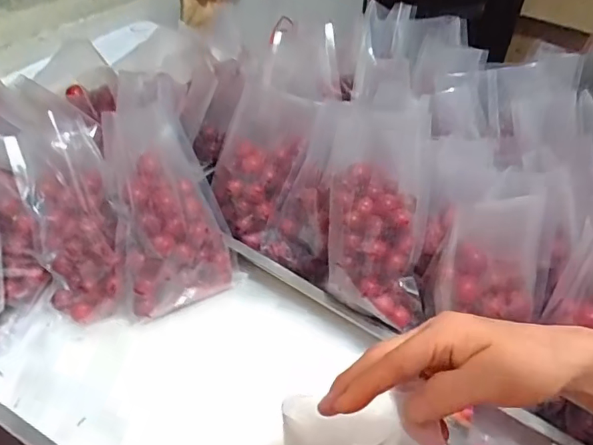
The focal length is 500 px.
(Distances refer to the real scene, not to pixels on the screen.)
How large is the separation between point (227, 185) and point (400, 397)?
1.199ft

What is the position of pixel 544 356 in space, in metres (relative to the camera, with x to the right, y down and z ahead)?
(0.131, 0.071, 0.259)

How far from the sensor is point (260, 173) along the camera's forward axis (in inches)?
22.12

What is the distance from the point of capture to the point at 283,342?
1.791 feet

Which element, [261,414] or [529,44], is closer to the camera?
[261,414]

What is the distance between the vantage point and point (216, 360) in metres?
0.549

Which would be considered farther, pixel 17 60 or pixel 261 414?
pixel 17 60

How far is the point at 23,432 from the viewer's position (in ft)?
1.399

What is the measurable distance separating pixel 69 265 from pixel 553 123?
547 mm

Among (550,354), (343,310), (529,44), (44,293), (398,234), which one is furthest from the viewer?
(529,44)

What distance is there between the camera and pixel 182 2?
4.006 feet

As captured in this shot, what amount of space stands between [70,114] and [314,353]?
38.0cm

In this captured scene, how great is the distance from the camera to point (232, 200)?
0.583 metres

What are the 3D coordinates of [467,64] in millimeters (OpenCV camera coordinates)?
(199, -183, 572)

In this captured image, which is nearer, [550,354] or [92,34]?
[550,354]

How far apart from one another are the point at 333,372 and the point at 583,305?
0.246m

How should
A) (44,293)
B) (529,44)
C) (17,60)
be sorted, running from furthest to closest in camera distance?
1. (529,44)
2. (17,60)
3. (44,293)

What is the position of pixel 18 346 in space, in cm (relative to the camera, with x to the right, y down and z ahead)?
(-28.4, 12.6, 53.1)

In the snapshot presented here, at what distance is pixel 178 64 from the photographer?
66.4 cm

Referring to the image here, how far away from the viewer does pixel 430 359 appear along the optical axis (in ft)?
0.867

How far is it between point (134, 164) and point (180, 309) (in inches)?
6.36

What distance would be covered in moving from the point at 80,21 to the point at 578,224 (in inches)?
38.56

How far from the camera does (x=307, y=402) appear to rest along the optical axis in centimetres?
51.9
